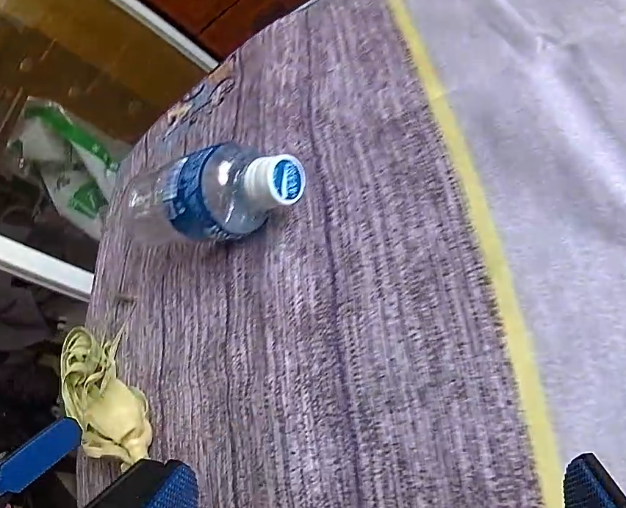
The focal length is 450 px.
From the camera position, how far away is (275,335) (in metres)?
0.253

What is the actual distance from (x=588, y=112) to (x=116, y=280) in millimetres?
428

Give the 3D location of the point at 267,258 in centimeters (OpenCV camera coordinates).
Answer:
(-2.9, 0.3, 28.5)

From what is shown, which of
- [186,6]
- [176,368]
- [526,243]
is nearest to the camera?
[526,243]

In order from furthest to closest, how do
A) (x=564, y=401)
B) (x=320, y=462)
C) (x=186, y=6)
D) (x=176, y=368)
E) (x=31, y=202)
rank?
(x=31, y=202) > (x=186, y=6) > (x=176, y=368) > (x=320, y=462) > (x=564, y=401)

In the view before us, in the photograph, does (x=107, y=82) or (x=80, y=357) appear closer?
(x=80, y=357)

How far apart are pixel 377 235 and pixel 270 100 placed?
18.3 cm

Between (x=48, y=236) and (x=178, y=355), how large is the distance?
4.430 ft

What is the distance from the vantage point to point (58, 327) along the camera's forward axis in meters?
1.292

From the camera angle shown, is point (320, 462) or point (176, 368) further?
point (176, 368)

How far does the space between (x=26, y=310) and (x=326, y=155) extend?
126.8cm

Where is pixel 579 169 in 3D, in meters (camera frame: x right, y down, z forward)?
(0.119, -0.044, 0.181)

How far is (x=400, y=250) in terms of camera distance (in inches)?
8.94

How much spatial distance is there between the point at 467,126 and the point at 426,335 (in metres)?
0.118

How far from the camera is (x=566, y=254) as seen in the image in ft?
0.556

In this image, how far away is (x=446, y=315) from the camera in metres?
0.193

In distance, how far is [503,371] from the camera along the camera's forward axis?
166 millimetres

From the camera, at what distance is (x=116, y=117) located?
1072 millimetres

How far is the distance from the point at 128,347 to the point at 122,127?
91.4 cm

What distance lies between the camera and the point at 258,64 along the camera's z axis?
1.371 ft

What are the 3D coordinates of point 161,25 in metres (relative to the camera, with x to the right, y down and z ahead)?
(-0.480, -0.715, 1.213)

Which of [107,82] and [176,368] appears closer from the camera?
[176,368]

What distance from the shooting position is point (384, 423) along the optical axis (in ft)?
0.629
